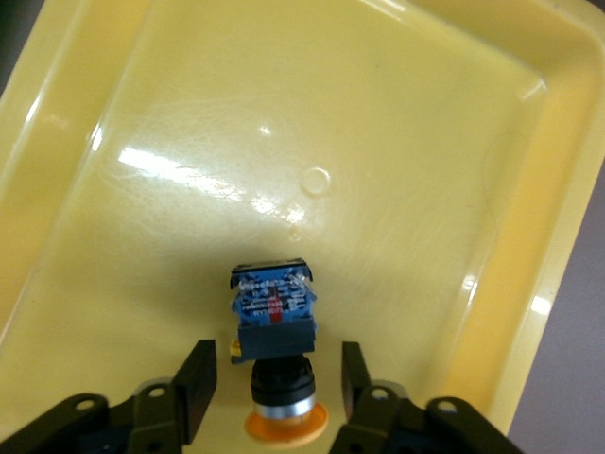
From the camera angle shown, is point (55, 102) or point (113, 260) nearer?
point (55, 102)

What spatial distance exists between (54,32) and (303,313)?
0.153 m

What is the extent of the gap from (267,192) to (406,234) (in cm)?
7.8

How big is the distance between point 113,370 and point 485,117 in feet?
0.771

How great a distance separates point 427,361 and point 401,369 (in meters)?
0.016

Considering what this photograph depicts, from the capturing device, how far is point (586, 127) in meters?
0.189

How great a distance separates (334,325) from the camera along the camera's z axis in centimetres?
19.2

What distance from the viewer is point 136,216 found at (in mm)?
175

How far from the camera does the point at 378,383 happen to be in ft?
0.396

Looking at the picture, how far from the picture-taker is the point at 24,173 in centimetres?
14.8

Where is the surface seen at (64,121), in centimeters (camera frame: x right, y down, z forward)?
(-10.4, -4.6, 15.6)

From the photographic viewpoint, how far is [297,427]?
159mm

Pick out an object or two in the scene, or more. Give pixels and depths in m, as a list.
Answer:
- yellow-capped button [274, 312]: 0.157 m
- yellow tray [378, 142]: 0.195 m

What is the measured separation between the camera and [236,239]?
0.601 ft

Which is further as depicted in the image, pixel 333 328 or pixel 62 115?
pixel 333 328

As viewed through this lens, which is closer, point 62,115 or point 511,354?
point 62,115

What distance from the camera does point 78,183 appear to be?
0.558 feet

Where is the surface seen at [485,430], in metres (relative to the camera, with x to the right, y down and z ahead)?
(0.048, 0.054, 0.096)
